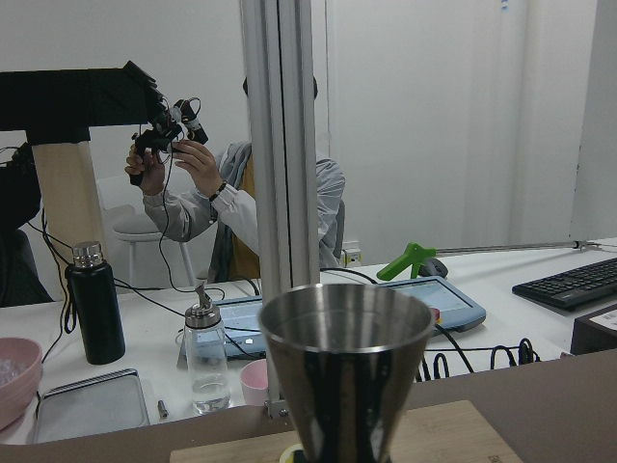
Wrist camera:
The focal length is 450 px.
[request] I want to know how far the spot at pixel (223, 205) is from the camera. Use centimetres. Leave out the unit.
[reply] 114.5
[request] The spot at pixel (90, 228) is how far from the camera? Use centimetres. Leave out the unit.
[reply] 103.3
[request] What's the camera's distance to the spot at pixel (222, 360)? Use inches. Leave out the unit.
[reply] 26.9
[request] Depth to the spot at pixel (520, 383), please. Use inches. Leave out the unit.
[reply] 22.1
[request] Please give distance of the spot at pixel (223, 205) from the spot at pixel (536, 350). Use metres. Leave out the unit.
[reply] 0.768
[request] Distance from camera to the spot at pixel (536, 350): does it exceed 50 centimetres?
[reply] yes
